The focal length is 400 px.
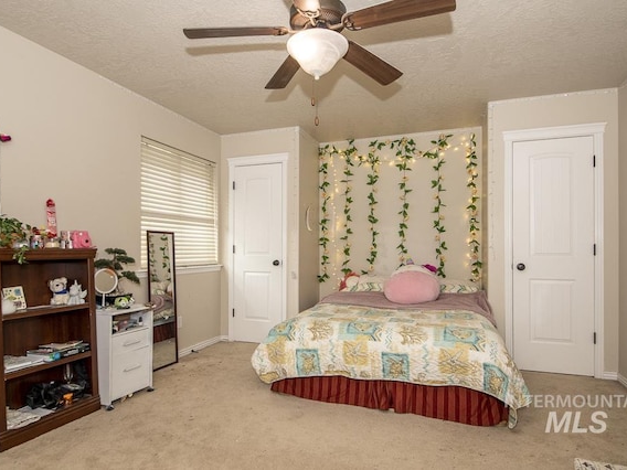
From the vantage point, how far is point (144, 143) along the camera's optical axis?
3.79m

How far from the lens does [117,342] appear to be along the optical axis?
9.56 feet

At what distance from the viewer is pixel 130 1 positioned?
2291 mm

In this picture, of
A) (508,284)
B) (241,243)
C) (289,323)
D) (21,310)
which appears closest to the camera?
(21,310)

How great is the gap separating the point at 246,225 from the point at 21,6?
2.96 m

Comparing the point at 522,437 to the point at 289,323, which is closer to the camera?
the point at 522,437

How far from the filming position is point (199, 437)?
7.92ft

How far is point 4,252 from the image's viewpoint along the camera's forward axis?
223cm

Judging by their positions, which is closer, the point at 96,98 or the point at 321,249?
the point at 96,98

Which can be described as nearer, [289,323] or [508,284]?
[289,323]

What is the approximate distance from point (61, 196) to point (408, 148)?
12.1 feet

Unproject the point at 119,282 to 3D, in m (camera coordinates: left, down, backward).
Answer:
(1.66, 0.41, -3.42)

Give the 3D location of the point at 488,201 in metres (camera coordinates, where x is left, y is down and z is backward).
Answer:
(-1.68, -0.32, -3.93)

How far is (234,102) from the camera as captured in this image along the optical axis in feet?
12.6

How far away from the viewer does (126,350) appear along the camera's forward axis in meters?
2.99

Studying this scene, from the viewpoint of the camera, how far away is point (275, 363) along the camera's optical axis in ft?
9.91

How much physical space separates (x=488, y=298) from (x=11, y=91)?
165 inches

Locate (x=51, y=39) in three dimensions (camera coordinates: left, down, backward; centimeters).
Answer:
(177, -132, -269)

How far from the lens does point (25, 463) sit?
209 cm

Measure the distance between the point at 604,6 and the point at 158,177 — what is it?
368cm

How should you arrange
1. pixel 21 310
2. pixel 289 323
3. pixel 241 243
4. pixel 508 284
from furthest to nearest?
1. pixel 241 243
2. pixel 508 284
3. pixel 289 323
4. pixel 21 310

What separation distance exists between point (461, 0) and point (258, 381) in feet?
10.0

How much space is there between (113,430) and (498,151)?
388cm
